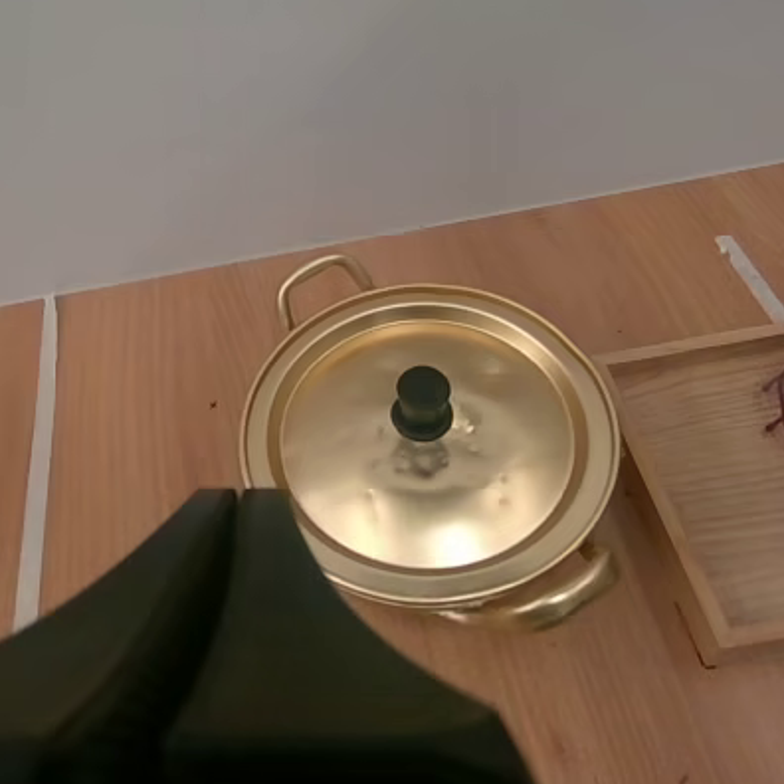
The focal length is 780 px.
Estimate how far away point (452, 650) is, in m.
0.358
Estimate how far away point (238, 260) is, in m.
0.540
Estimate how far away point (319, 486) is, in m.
0.344
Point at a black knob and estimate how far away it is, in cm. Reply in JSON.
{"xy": [420, 410], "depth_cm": 32.9}
